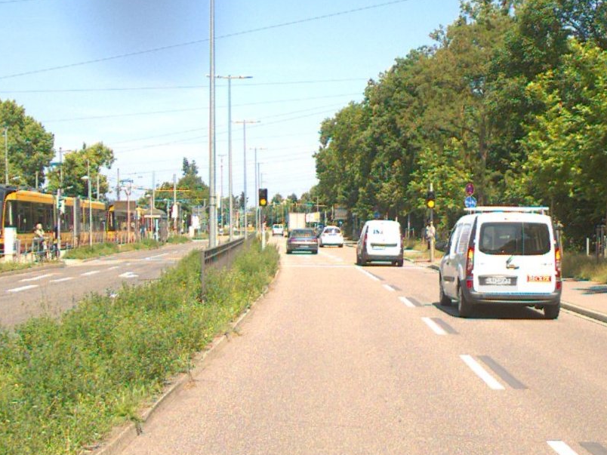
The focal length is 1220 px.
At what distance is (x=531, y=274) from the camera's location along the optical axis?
20198 millimetres

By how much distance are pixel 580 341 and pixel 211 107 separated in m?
16.6

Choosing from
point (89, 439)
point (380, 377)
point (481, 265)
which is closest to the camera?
point (89, 439)

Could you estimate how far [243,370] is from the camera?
13.0 metres

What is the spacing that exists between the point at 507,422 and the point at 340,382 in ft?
8.86

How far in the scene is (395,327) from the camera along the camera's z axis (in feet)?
60.7

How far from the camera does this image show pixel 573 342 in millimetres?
16596

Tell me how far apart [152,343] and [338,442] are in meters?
2.72

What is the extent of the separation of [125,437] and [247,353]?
6.36 meters

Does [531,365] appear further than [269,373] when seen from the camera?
Yes

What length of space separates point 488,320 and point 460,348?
469 centimetres

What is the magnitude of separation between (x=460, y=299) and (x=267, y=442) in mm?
13809

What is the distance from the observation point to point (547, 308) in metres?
20.5

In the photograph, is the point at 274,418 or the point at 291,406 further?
the point at 291,406

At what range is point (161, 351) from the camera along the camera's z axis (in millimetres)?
10888

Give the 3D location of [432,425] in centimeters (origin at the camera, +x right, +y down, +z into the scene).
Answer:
(102, 149, 953)

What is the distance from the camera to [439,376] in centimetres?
1263

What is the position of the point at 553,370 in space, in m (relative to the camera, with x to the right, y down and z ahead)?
(2.77, 1.51, 13.38)

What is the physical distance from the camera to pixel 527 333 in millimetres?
17919

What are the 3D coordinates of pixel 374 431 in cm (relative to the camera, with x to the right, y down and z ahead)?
(54, 149, 932)

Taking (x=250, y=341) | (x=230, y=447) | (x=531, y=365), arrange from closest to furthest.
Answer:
(x=230, y=447), (x=531, y=365), (x=250, y=341)

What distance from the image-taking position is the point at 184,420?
972 centimetres

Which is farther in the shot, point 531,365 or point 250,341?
point 250,341
